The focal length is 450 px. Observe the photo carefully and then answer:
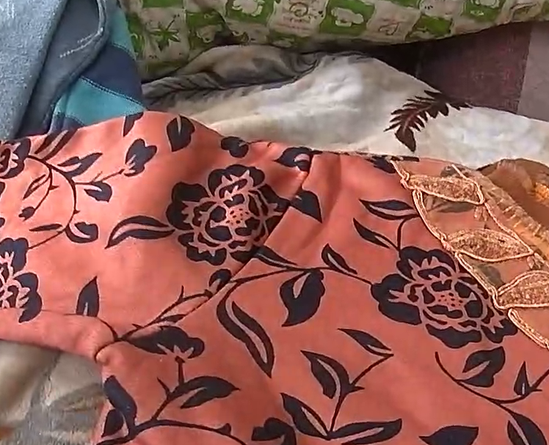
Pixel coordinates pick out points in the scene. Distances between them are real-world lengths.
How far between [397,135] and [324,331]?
0.20m

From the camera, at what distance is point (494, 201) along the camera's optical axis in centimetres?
25.7

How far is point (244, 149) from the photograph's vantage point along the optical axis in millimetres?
270

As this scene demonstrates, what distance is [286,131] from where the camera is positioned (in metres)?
0.31

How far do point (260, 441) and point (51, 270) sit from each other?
0.441 ft

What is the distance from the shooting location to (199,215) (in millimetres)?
228

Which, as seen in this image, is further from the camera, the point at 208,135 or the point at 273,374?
the point at 208,135

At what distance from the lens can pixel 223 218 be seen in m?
0.23

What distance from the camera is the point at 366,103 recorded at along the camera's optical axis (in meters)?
0.35

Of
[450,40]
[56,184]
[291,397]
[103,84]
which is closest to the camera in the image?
[291,397]

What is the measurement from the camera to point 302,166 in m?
0.27

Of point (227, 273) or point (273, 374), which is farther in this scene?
point (227, 273)

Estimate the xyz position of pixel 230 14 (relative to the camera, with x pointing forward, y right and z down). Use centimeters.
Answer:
(33.4, -4.0, -16.9)

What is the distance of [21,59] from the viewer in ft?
0.93

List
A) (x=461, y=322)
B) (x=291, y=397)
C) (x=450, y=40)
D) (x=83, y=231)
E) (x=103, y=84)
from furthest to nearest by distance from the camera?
(x=450, y=40)
(x=103, y=84)
(x=83, y=231)
(x=461, y=322)
(x=291, y=397)

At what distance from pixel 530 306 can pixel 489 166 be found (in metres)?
0.14

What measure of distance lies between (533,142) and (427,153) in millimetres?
115

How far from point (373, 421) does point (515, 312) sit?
0.318ft

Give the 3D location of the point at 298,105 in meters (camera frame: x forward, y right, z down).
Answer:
(0.334, 0.016, -0.089)

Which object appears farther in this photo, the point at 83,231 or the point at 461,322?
the point at 83,231

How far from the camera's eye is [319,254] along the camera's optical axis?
0.726ft

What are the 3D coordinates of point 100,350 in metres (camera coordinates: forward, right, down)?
(0.171, -0.073, 0.049)

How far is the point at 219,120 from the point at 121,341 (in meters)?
0.19
